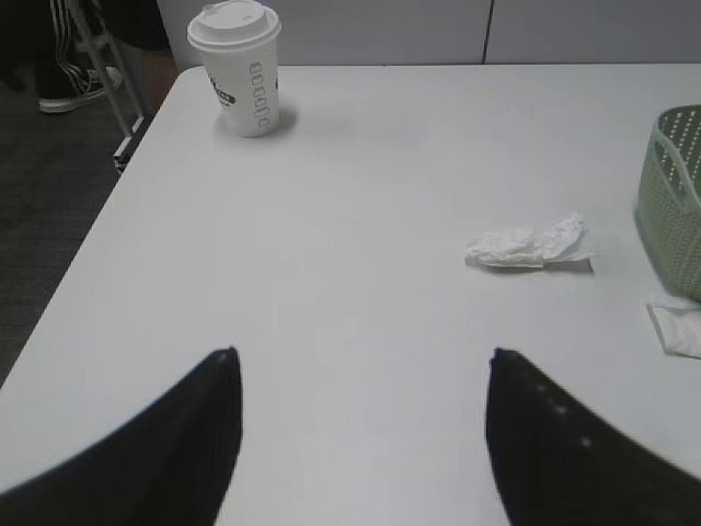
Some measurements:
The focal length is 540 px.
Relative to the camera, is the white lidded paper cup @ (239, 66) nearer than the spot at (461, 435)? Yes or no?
No.
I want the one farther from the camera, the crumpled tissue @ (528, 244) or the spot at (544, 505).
crumpled tissue @ (528, 244)
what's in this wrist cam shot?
A white table with a lidded paper cup at the back left, crumpled white tissue on the right, part of a green basket at the right edge, and two dark gripper fingers in the foreground.
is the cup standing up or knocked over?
standing upright
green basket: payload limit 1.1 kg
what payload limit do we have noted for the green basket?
The green basket's payload limit is 1.1 kg.
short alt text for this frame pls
Gripper over a mostly clear white tabletop
